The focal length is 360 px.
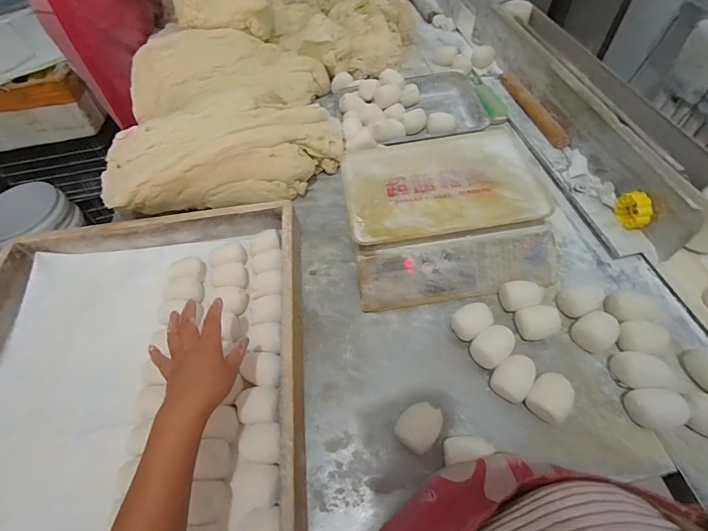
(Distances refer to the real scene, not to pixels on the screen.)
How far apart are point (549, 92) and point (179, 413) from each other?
98.2cm

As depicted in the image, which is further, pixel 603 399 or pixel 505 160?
pixel 505 160

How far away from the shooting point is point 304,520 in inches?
17.94

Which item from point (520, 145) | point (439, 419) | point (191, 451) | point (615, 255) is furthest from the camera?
point (520, 145)

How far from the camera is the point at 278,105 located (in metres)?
0.794

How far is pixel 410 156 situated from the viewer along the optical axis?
2.321 ft

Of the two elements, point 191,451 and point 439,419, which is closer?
point 191,451

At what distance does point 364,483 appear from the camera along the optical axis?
0.482 m

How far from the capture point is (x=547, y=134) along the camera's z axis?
838mm

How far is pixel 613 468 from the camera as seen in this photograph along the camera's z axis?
18.45 inches

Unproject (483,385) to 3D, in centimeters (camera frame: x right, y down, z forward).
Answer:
(19.2, 17.7, 53.4)

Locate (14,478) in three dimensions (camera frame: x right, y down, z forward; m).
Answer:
(-0.461, 0.290, 0.489)

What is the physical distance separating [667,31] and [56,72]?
2.286 meters

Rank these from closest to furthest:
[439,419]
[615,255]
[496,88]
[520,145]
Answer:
[439,419] → [615,255] → [520,145] → [496,88]

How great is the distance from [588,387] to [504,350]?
12.6cm

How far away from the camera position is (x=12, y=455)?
0.504 m

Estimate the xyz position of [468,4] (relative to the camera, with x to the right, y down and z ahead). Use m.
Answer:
(0.393, -0.896, 1.236)

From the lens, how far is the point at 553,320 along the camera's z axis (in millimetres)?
553

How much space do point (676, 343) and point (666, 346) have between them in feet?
0.126

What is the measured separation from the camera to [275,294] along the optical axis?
59.2cm

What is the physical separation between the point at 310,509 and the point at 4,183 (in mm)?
1925

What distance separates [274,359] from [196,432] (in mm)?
169

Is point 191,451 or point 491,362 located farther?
point 491,362
